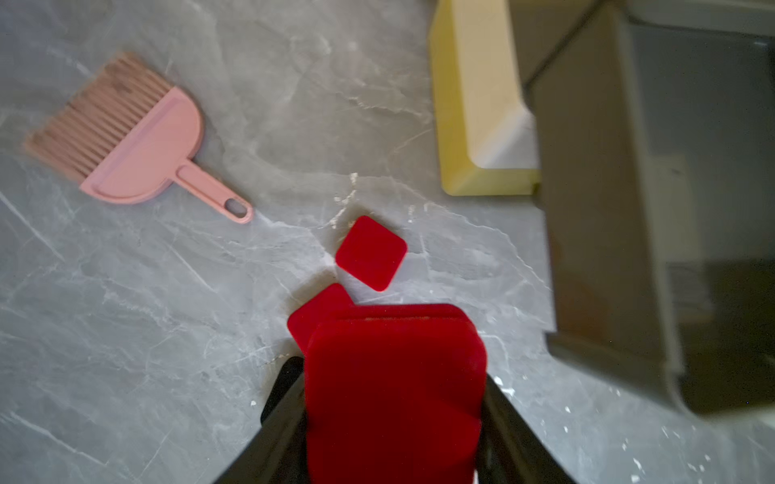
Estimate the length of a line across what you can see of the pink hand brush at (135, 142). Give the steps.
Physical size: about 19.3 cm
Endpoints: (74, 97), (244, 223)
Size in pixels = sqrt((244 - 74)^2 + (223 - 97)^2) = 212 px
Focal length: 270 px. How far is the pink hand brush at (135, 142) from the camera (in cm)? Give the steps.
Depth = focal length * physical size / size in pixels = 270 * 19.3 / 212 = 24.6 cm
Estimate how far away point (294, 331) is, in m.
0.238
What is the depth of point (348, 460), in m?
0.078
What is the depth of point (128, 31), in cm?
27.9
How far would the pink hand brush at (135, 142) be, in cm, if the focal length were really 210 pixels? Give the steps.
Depth = focal length * physical size / size in pixels = 210 * 19.3 / 212 = 19.1 cm
